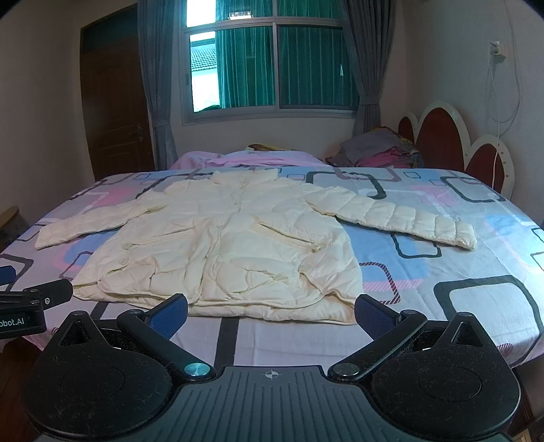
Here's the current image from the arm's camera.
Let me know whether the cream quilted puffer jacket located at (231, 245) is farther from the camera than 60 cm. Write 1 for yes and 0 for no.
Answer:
0
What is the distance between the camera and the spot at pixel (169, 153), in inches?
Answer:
The depth is 80.7 in.
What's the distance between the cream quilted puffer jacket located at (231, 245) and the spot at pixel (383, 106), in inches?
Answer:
approx 84.6 in
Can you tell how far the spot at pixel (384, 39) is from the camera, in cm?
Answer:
Its depth is about 156.2 cm.
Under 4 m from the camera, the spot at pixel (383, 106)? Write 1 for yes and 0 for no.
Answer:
1
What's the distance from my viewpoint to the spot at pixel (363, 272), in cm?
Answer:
It's about 40.5 cm away.
